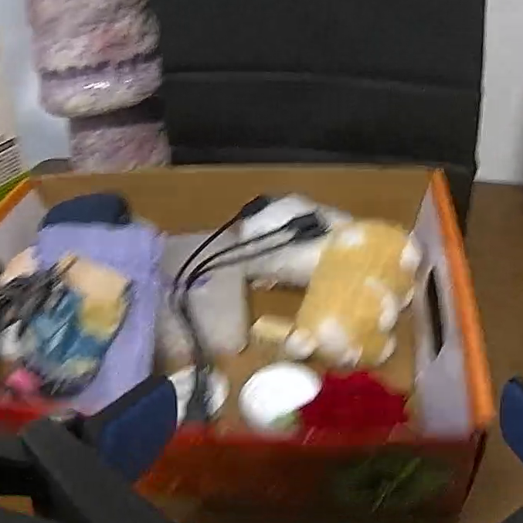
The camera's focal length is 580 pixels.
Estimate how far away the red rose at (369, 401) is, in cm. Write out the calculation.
Physical size: about 4.9 cm
Endpoints: (311, 401), (406, 402)
Size in the image = sqrt((406 - 311)^2 + (402 - 401)^2) = 95 px
Depth = focal length * physical size / size in the image = 580 * 4.9 / 95 = 29.9 cm
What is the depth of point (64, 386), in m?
0.276
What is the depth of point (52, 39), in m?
0.410
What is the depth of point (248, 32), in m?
0.400
